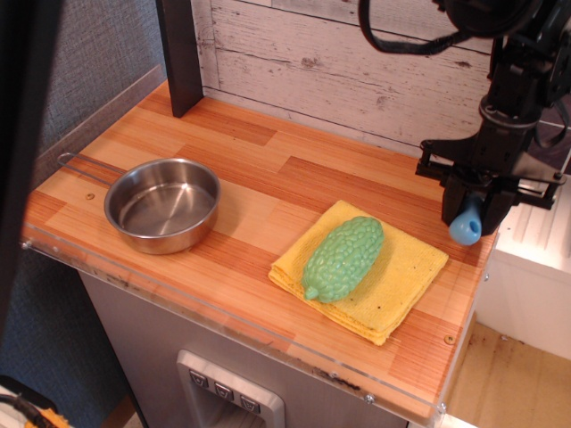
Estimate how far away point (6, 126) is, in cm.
13.0
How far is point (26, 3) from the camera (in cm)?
11.8
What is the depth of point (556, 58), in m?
0.316
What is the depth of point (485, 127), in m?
0.372
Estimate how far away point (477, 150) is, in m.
0.385
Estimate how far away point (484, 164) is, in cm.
39.1
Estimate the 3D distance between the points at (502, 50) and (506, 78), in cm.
2.1
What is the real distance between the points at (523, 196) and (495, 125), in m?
0.074
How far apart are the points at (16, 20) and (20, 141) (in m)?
0.030
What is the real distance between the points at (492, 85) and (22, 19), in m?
0.310
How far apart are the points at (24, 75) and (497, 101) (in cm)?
31.1
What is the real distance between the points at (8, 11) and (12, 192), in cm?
4.6
